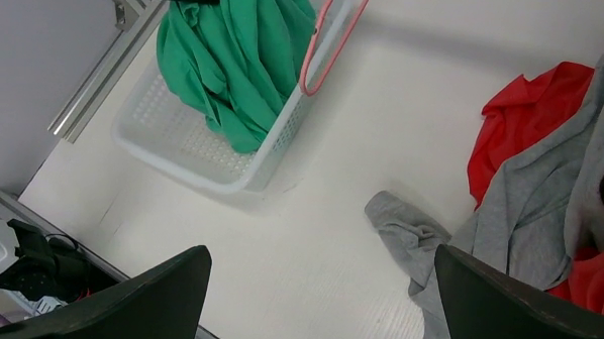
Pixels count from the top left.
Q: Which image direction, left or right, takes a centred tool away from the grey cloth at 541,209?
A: left
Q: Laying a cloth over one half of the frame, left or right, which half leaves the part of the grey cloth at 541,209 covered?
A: right
